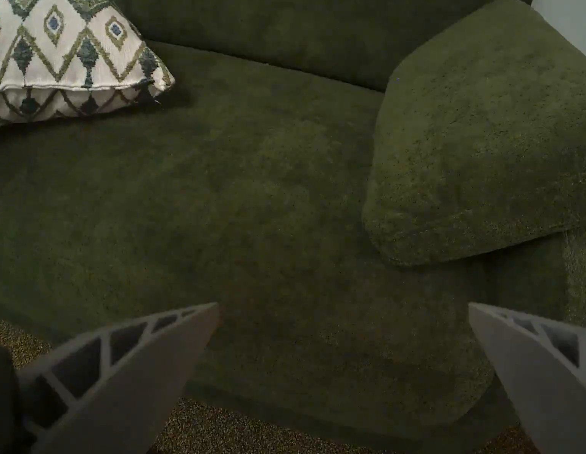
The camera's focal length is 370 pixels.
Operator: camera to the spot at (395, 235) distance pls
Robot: 353 mm
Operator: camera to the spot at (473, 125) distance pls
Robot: 328 mm
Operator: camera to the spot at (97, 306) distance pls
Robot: 471 mm
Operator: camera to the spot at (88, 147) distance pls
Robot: 528 mm
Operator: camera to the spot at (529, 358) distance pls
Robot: 76 mm
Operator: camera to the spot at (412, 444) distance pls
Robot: 601 mm
